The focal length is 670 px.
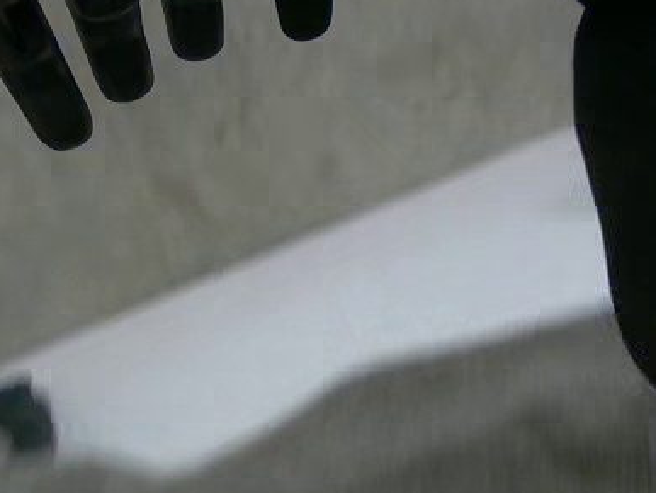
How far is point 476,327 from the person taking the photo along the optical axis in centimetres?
45.3

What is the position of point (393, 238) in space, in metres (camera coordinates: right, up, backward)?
(0.068, 0.007, -0.700)

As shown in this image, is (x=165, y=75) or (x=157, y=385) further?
(x=165, y=75)

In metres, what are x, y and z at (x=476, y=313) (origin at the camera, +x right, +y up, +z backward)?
(0.106, -0.048, -0.474)

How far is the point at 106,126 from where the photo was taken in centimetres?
67.8

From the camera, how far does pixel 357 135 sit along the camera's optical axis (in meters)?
0.82

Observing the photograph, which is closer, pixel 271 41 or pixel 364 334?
pixel 364 334

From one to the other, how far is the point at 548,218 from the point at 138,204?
0.41m

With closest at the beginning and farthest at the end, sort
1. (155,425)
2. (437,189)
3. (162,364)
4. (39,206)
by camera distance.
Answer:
(155,425)
(162,364)
(39,206)
(437,189)

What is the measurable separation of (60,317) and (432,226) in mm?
396

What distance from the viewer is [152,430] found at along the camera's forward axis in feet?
1.42

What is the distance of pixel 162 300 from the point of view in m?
0.72

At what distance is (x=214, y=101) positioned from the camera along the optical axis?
0.73 meters

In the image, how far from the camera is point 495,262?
0.56 metres

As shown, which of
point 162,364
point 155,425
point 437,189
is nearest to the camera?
point 155,425

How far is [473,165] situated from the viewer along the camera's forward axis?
90.9 cm

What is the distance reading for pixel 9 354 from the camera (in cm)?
66.1

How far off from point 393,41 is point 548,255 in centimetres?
39.2

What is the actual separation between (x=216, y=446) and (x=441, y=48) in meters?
0.63

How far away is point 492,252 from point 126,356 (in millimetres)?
332

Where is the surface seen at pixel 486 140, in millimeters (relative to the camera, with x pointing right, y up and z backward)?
(215, 142, -914)

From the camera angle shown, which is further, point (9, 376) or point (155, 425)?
point (9, 376)

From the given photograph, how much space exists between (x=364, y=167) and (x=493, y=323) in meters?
0.41
